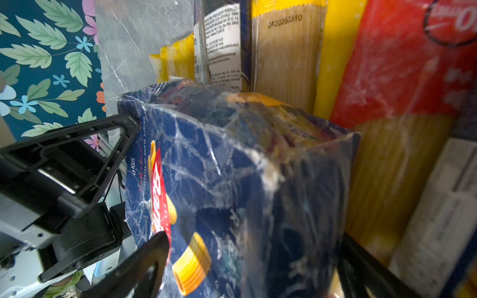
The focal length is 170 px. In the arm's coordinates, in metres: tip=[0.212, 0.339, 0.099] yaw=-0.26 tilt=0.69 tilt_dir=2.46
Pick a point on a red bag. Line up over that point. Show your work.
Red bag: pixel (400, 77)
Spot straight below the gripper: (247, 238)
Gap right in the image: about 0.057 m
Gap up in the image: about 0.080 m
Image right, in the arm's axes = (cos(yaw), sin(yaw)) = (cos(-0.26), sin(-0.26)) = (0.966, -0.257)
Image up, in the arm's axes = (-sin(yaw), cos(yaw)) = (0.257, 0.966)
Move = gap right * image right + gap up * image up = 0.057 * (0.966, -0.257) + 0.080 * (0.257, 0.966) = (0.076, 0.063) m
Target = tip + move = (0.212, 0.339) + (0.076, 0.063) = (0.288, 0.402) m
Length of the move = sqrt(0.076^2 + 0.063^2) = 0.099 m
Lined up before moving (within 0.02 m)? 0.099 >= 0.02, so no
